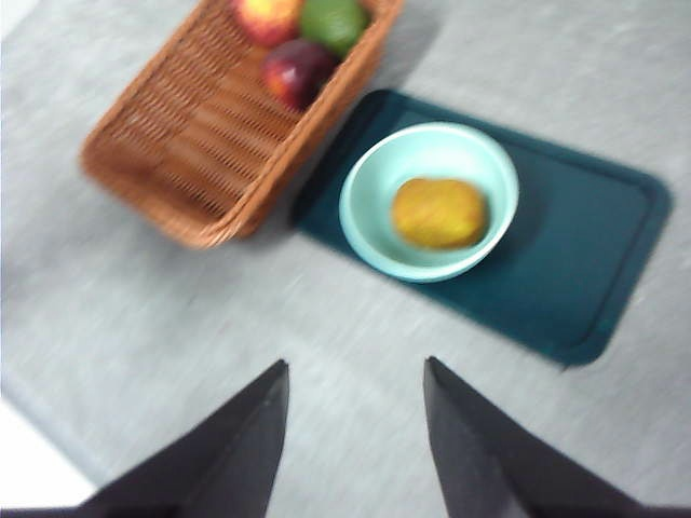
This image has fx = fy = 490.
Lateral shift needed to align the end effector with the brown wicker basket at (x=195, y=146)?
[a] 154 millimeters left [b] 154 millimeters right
[a] 154 millimeters left
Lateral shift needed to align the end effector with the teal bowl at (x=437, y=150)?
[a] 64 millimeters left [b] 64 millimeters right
[b] 64 millimeters right
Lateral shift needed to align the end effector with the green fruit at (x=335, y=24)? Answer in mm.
16 millimeters left
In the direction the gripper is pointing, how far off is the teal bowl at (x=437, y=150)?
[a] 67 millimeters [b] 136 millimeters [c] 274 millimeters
[c] 274 millimeters
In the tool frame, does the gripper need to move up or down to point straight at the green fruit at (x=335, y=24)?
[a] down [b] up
[b] up
